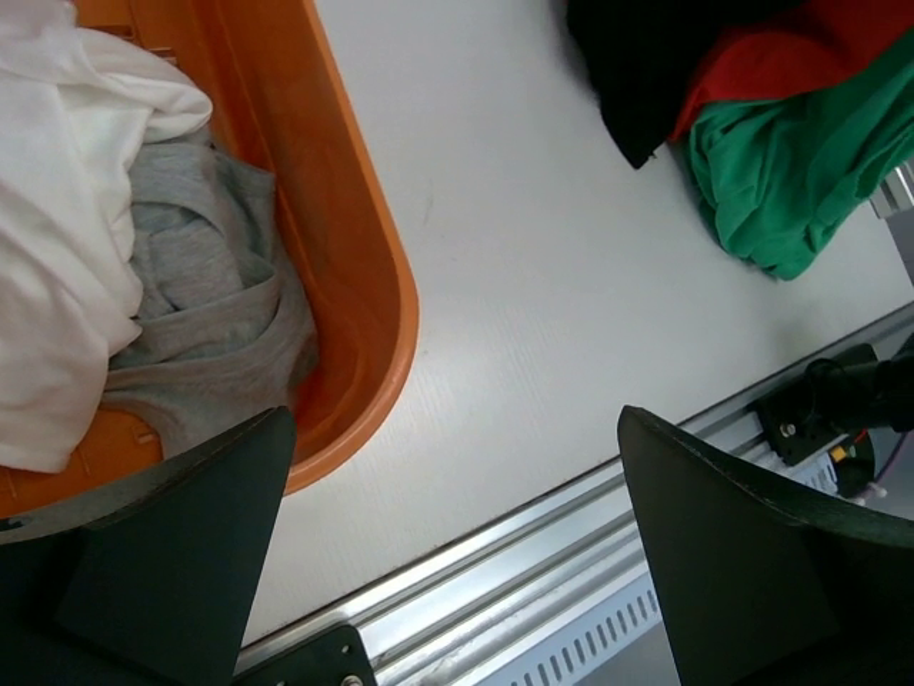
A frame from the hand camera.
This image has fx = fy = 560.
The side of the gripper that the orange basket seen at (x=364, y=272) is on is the left.
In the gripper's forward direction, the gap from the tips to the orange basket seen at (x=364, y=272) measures 107 millimetres.
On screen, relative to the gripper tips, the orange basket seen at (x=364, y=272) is higher.
